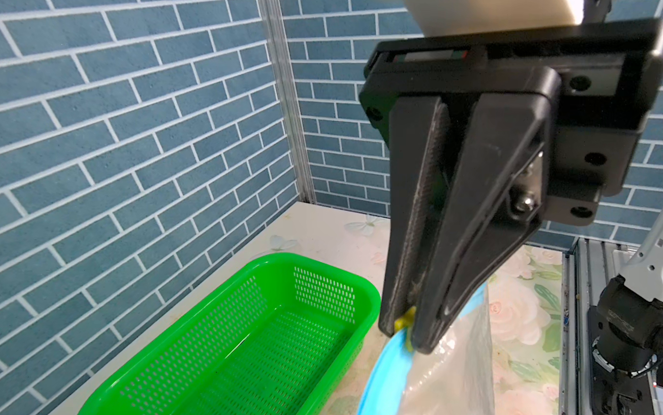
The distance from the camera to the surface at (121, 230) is 0.605 metres.
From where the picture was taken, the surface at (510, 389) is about 0.423 metres away.
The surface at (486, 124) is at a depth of 0.097 metres.
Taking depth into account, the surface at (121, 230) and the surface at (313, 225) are 0.417 metres apart.
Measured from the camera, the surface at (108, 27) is 0.566 metres away.
